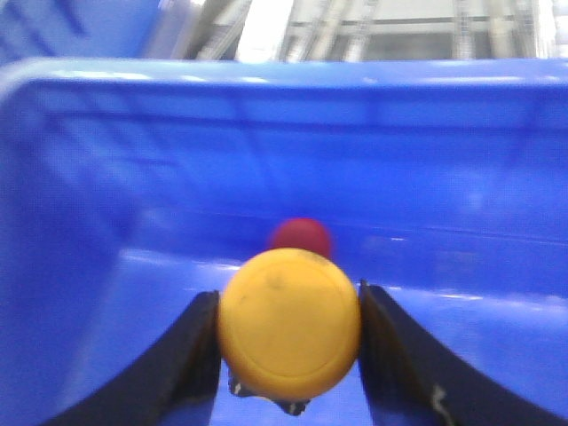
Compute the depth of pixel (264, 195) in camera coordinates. 12.5 inches.
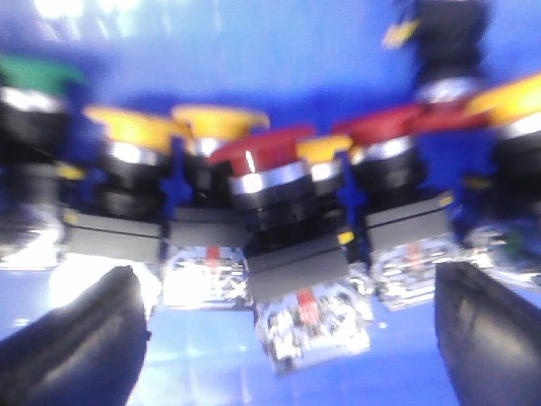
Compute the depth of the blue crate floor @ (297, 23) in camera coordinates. 8.6 inches.
